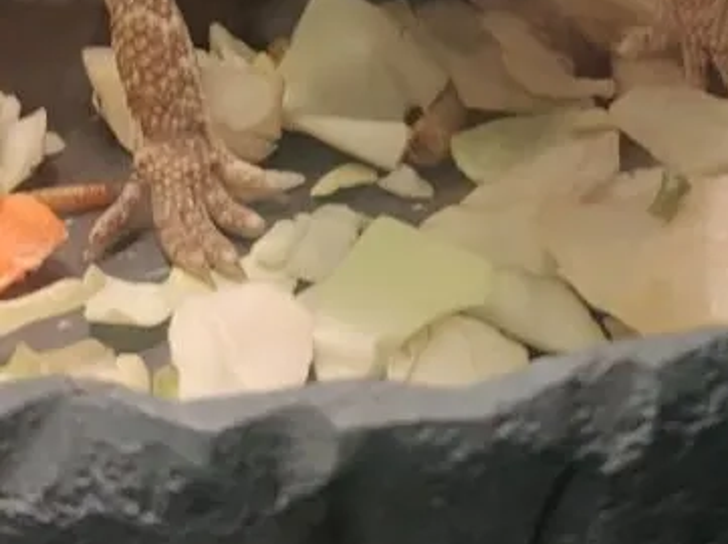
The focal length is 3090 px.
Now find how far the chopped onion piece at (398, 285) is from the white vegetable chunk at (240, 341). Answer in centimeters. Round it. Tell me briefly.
2 cm
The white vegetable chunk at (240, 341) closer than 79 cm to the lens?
yes
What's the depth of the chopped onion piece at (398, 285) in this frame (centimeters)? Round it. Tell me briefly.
33 cm, roughly.
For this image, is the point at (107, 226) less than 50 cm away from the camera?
yes
